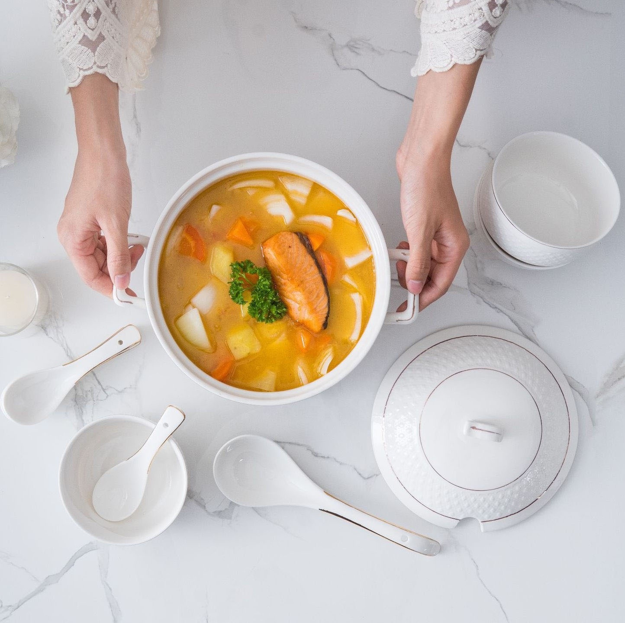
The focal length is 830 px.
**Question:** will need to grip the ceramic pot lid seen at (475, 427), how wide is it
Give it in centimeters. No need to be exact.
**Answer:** About 18 cm.

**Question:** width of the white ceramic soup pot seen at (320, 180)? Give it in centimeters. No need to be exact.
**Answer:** Around 23 cm across.

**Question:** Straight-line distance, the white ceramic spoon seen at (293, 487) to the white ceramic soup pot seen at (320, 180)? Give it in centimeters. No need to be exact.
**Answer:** Just about 28 cm.

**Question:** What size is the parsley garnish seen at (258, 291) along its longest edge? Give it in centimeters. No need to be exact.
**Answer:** close to 6 cm

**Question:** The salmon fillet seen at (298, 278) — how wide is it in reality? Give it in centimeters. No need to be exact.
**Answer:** I'd estimate 4 cm.

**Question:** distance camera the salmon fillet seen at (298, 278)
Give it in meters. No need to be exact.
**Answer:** About 0.66 m from the camera.

